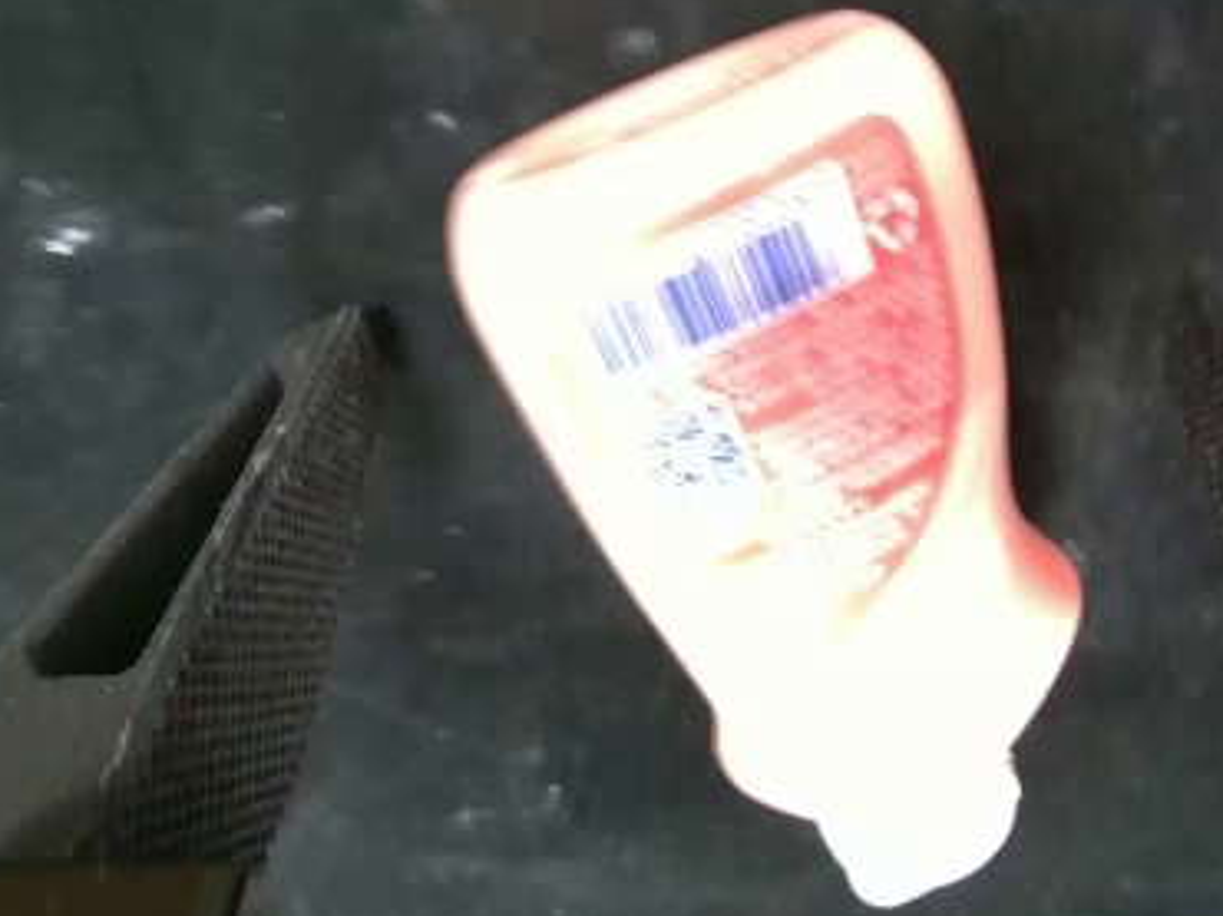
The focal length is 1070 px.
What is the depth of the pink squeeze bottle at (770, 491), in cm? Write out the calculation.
True span ~ 4.9 cm
Opposite edges: (605, 558), (1007, 397)
Apparent span = sqrt((1007 - 605)**2 + (558 - 397)**2) = 433 px
Depth = focal length * true span / apparent span = 1070 * 4.9 / 433 = 12.1 cm
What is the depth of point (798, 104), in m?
0.102
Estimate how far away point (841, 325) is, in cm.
11.2
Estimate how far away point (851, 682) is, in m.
0.132
